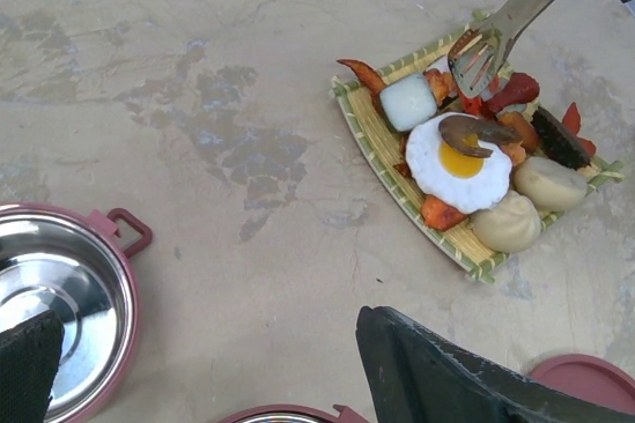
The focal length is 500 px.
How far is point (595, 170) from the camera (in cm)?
47.4
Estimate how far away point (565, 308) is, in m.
0.442
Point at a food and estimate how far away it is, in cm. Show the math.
Pixel: (506, 225)
Edge pixels: (482, 242), (534, 209)
Apparent span = √((534 - 482)² + (242 - 209)²) = 62 px
Real span ≈ 4.9 cm
Depth = focal length · real span / apparent span = 500 · 4.9 / 62 = 39.5 cm
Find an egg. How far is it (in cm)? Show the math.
Pixel: (467, 182)
Edge pixels: (414, 127), (497, 202)
Apparent span = √((497 - 414)² + (202 - 127)²) = 112 px
Real span ≈ 9.3 cm
Depth = focal length · real span / apparent span = 500 · 9.3 / 112 = 41.5 cm
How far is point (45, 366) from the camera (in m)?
0.130
